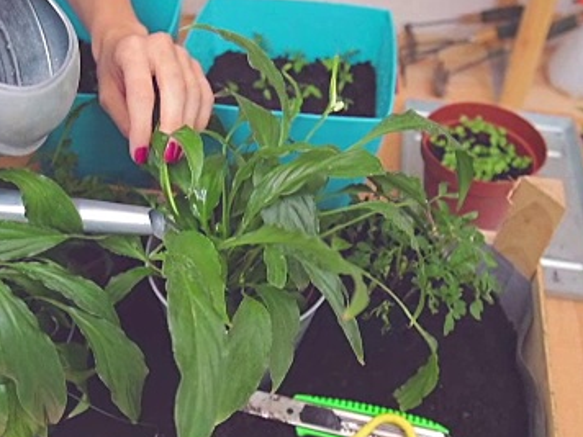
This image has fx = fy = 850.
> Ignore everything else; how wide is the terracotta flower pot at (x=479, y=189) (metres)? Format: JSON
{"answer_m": 0.143}
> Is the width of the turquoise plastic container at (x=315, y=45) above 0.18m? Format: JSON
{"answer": true}
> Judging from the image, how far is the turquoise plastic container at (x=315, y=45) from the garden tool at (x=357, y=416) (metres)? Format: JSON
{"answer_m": 0.568}
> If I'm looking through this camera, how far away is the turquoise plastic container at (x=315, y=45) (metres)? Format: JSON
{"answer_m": 1.147}
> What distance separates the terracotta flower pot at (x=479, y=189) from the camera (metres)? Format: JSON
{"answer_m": 1.017}
